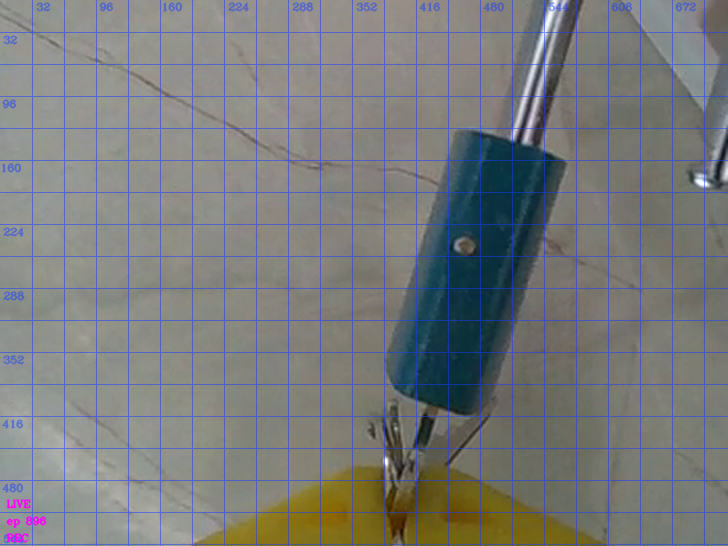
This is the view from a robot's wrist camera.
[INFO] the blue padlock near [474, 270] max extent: 0.027 meters
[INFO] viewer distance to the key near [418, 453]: 0.086 meters
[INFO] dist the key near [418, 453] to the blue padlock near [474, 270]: 0.021 meters
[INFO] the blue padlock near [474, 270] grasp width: 0.011 meters
